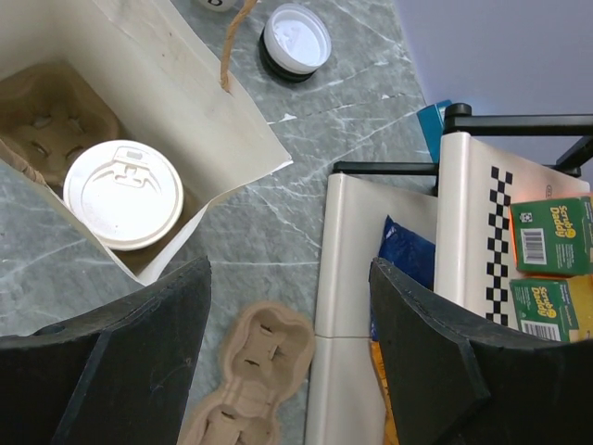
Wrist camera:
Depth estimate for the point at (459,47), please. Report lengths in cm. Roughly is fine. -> Estimated at 60 cm.
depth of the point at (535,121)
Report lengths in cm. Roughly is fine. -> It's roughly 34 cm from the lens.
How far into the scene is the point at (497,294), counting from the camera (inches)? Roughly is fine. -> I'd say 14 in.
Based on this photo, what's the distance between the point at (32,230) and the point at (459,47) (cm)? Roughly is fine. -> Looks like 65 cm.
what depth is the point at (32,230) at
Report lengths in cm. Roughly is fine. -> Depth: 38 cm.
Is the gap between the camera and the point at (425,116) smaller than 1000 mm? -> yes
